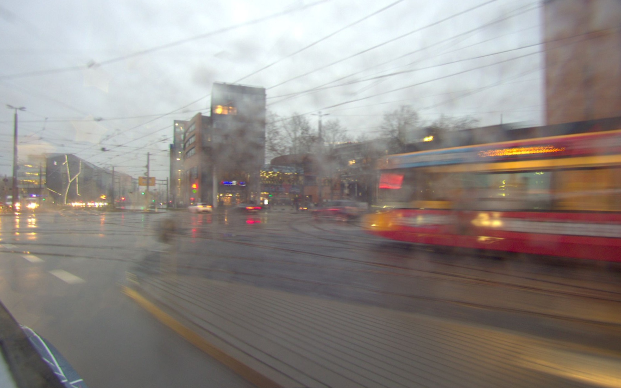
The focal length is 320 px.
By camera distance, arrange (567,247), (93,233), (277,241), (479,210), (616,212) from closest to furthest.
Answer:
(616,212), (567,247), (479,210), (277,241), (93,233)

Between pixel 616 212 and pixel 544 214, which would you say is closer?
pixel 616 212

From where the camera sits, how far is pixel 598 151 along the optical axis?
6.92m

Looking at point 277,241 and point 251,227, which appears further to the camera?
point 251,227

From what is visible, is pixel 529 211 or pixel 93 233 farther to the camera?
pixel 93 233

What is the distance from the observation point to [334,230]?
16680 mm

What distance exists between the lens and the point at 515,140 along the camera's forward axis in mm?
7990

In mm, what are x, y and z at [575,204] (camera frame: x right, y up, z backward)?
(5957, -251, -7128)

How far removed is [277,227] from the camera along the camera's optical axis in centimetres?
1889

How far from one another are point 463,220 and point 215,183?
67.5 metres

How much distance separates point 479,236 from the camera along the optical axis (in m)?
8.39

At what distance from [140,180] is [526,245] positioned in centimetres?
8239

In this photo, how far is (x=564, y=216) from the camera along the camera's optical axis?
7.22 meters

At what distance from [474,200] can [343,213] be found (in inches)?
656

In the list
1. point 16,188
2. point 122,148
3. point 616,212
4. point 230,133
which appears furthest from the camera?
point 230,133

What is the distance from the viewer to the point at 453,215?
889 centimetres

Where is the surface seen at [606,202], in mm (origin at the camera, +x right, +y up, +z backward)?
(6348, -200, -6816)

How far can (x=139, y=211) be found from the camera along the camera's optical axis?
5215 cm

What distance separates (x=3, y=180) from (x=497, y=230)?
51093mm

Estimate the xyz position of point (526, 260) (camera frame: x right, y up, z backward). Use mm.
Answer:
(5216, -1557, -7640)

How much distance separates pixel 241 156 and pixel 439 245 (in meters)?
46.2

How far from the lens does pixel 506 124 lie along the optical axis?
8.38 m

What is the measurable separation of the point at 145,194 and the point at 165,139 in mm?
37108
